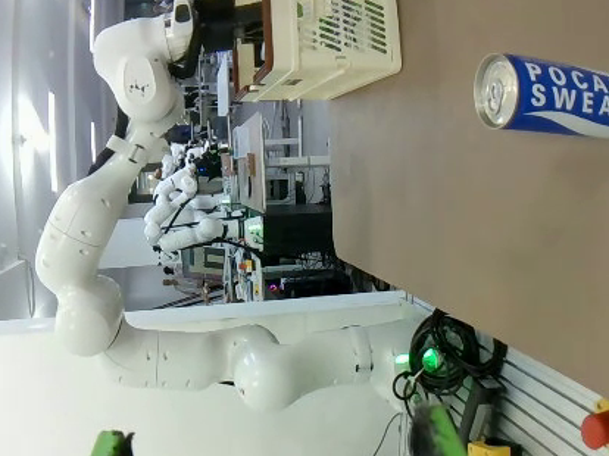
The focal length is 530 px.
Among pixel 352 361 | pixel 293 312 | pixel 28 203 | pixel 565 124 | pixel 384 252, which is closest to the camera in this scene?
pixel 565 124

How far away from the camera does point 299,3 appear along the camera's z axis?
718 mm

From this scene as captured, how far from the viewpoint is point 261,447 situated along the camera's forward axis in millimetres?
2031

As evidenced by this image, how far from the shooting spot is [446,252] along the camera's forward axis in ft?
2.248

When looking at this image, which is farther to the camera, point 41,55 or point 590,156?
point 41,55

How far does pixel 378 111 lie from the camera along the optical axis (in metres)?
0.874

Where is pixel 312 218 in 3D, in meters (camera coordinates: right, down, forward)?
(0.050, -0.061, 3.279)

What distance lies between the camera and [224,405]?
1.974 metres

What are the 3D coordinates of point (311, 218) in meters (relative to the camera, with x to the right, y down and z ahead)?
(0.041, -0.060, 3.275)

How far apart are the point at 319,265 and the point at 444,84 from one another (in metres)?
3.095

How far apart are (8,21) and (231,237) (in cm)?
256.0

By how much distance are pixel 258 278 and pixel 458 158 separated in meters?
2.546

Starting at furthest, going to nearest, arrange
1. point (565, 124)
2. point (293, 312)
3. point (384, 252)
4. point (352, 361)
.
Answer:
point (293, 312) > point (352, 361) > point (384, 252) > point (565, 124)

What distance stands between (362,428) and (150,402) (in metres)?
0.911

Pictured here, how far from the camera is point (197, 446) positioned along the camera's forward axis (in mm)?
1958

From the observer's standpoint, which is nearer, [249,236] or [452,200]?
[452,200]

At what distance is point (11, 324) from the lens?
192.3cm

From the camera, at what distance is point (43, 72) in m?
4.376

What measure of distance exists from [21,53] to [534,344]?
174.11 inches

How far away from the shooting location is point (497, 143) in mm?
553

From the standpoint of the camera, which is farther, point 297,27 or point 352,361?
point 352,361

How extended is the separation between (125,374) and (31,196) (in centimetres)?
375.3

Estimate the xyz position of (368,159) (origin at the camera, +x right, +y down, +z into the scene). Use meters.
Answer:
(0.115, -0.124, 0.940)
